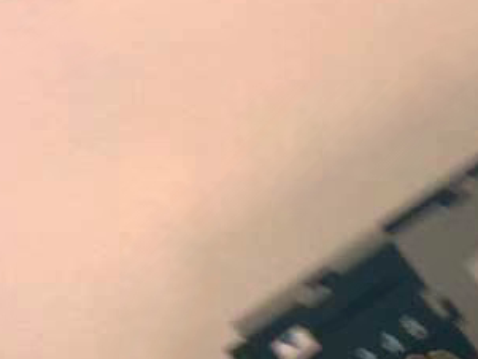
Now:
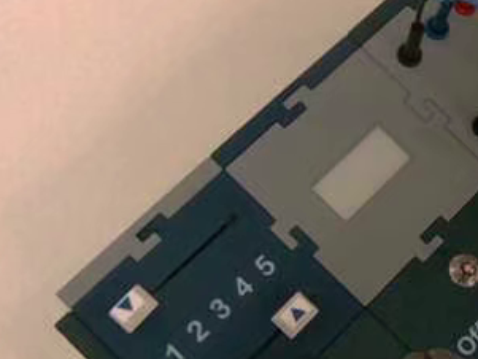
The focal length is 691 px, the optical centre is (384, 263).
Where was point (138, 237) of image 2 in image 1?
[309, 286]
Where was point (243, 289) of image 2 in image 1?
[395, 347]
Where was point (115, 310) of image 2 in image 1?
[276, 344]
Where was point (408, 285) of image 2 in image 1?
out of view
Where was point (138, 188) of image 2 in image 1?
[308, 246]
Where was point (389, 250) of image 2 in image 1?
out of view
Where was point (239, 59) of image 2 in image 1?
[410, 146]
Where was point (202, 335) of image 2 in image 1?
out of view
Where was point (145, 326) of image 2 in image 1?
out of view
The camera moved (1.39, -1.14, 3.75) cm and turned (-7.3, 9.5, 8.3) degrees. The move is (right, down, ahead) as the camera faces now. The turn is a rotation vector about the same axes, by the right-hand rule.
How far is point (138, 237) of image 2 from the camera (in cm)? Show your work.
In image 1: (309, 286)
Lens distortion: small
With the camera's turn undone = (309, 286) rotated by (7.3, -9.5, -8.3) degrees = (188, 217)
Shift in x = 188 - 138 = 50 px
Pixels from centre = 188 - 384 = -196 px
Depth = (focal length · move right - pixels from centre · move ahead) / shift = (691 · 1.39 - (-196) · 3.75) / 50 = (960.49 - (-735)) / 50 = 1695.49 / 50 = 33.9 cm
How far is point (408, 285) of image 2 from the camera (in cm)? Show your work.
In image 1: out of view, so can't triangulate
Depth ≈ 34.6 cm
